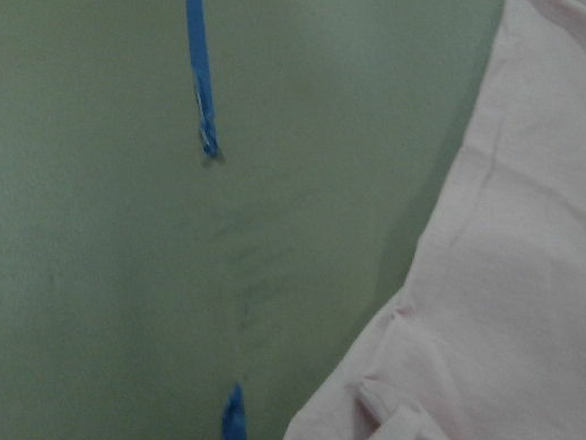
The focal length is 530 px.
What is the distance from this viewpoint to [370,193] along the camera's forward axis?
241mm

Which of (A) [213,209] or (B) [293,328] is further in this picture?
(A) [213,209]

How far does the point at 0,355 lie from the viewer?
0.803ft

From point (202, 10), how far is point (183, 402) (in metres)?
0.219

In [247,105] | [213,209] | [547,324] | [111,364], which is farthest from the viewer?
[247,105]

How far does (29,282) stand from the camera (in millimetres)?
258

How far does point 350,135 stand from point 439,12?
87mm

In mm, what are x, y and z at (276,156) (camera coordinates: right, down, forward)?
(-8, -31, 260)

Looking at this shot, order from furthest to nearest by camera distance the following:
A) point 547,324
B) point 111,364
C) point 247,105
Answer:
point 247,105
point 111,364
point 547,324

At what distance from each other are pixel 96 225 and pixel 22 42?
14.7cm

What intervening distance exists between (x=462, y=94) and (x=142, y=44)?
0.599ft

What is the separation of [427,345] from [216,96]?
16.9cm

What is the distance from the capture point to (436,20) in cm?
27.7

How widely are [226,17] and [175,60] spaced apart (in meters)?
0.039

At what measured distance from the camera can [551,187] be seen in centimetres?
22.5

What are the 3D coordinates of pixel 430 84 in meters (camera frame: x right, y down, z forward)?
(0.068, -0.068, 0.260)

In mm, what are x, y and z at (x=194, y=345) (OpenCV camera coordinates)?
(-42, 54, 227)

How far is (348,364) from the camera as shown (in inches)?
7.56

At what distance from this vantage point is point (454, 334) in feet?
0.680

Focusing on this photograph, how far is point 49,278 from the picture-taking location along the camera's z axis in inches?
10.12

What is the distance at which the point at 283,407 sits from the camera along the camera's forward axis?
0.208m

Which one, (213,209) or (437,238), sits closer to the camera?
(437,238)

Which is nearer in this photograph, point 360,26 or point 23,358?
point 23,358
